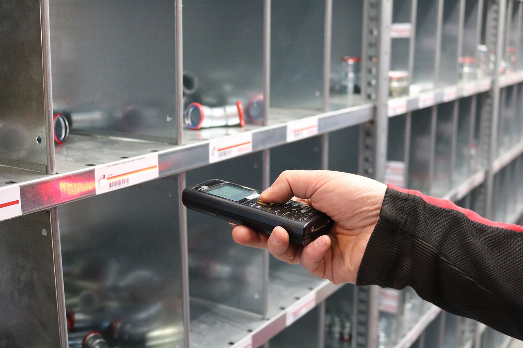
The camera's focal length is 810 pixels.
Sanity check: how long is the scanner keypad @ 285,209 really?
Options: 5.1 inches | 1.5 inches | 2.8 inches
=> 2.8 inches
